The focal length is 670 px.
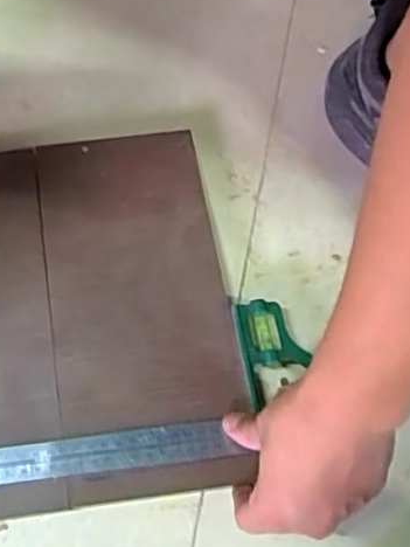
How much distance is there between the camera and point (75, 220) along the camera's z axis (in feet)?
1.815

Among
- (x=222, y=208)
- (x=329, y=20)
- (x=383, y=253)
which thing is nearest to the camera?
(x=383, y=253)

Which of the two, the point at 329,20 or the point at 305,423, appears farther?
the point at 329,20

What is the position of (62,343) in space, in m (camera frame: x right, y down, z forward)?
(-0.110, 0.053, 0.512)

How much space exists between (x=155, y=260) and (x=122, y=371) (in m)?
0.095

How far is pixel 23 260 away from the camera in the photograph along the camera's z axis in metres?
0.533

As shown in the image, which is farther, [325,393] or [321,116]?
[321,116]

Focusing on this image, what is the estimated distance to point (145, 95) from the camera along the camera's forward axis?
0.626 meters

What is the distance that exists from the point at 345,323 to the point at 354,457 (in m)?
0.093

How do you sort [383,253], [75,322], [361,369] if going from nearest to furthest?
[383,253], [361,369], [75,322]

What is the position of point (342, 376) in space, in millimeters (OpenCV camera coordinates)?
(68, 52, 356)

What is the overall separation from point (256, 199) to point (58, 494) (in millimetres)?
296

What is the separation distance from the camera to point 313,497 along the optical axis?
404mm

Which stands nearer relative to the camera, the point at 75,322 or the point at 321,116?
the point at 75,322

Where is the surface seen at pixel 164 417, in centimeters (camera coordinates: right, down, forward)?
(-3.1, 10.6, 50.1)

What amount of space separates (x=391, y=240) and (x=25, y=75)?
0.444 meters

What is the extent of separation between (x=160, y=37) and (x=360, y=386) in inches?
17.26

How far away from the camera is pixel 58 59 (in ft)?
2.089

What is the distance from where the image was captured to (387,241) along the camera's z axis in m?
0.308

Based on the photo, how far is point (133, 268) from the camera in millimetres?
543

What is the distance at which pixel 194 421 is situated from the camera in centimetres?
50.1

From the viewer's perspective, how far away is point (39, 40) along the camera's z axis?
64.5 centimetres

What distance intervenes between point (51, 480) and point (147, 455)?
7.0 centimetres
